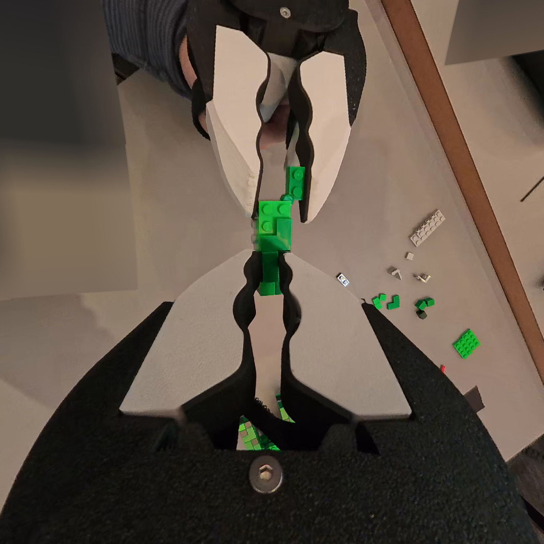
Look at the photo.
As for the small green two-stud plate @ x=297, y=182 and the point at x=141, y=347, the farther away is the small green two-stud plate @ x=297, y=182.
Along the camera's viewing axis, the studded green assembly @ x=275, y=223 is 14.0 centimeters out.
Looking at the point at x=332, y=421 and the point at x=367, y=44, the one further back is the point at x=367, y=44.
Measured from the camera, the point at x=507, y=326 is 42.0 centimeters away.
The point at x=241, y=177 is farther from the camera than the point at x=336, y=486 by 8.9 centimeters.
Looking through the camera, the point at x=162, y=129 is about 27.3 centimeters away.
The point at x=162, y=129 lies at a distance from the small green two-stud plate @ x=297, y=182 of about 19.6 centimeters.
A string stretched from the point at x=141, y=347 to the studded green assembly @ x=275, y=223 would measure 8.5 centimeters.
